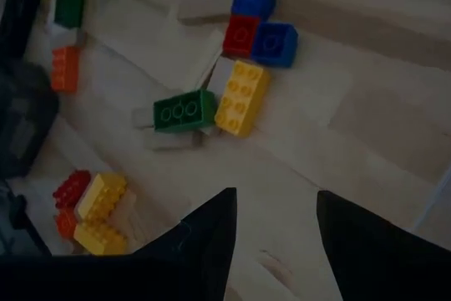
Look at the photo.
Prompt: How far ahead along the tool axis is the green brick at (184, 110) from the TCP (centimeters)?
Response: 16.2 cm

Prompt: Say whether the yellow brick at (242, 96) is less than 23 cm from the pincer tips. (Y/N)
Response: Y

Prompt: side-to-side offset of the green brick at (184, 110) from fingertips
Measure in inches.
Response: left: 3.1 in

